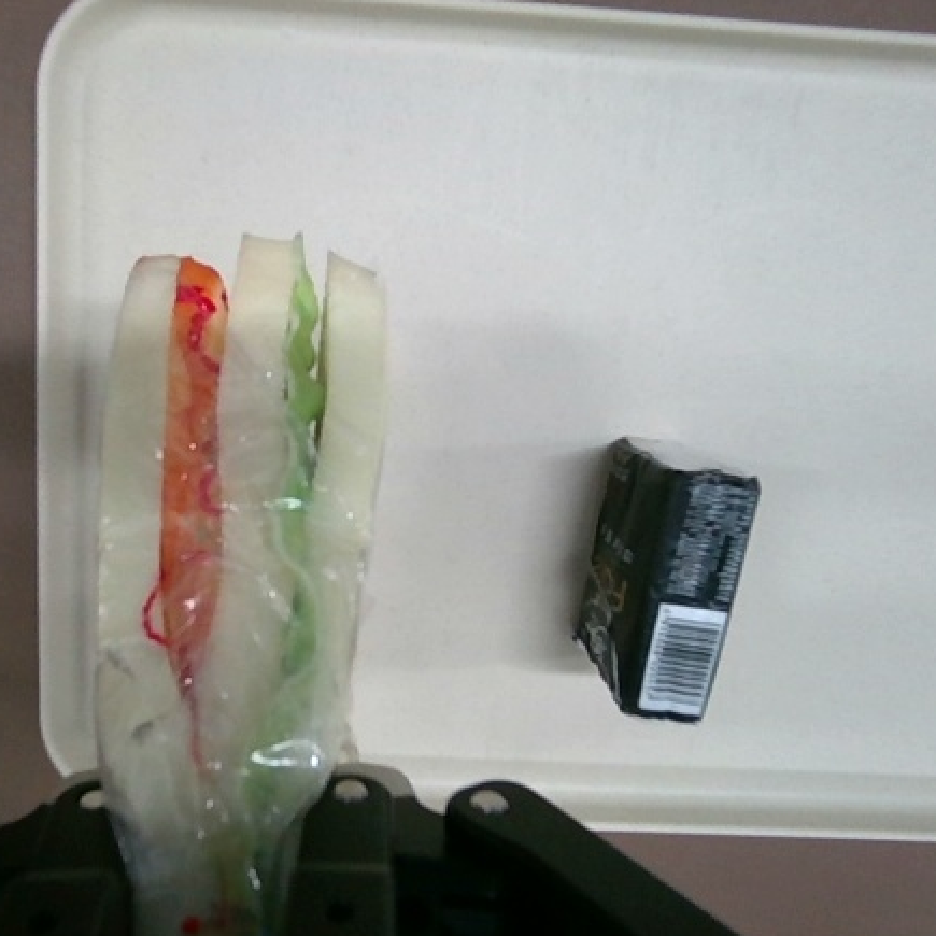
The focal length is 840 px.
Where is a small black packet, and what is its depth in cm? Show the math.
Position in the image: (665, 577)
Edge pixels: (626, 714), (688, 459)
Apparent size = sqrt((688 - 626)**2 + (714 - 459)**2) = 262 px
Physical size ~ 7.5 cm
Depth = focal length * physical size / apparent size = 840 * 7.5 / 262 = 24.0 cm
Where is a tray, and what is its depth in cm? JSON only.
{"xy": [736, 186], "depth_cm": 26.5}
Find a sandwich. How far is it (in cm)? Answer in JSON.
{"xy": [231, 551], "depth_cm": 13.2}
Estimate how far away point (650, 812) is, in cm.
30.2
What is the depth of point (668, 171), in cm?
26.4
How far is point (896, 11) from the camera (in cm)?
25.8
